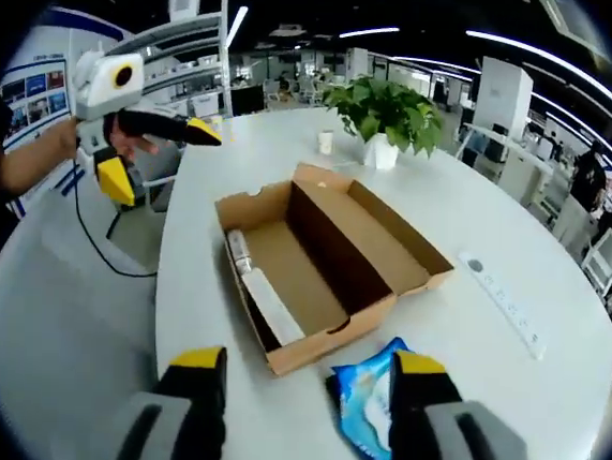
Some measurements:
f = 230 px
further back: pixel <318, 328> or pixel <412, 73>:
pixel <412, 73>
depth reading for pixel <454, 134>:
4.233 metres
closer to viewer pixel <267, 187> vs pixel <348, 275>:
pixel <348, 275>
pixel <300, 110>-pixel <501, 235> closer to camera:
pixel <501, 235>
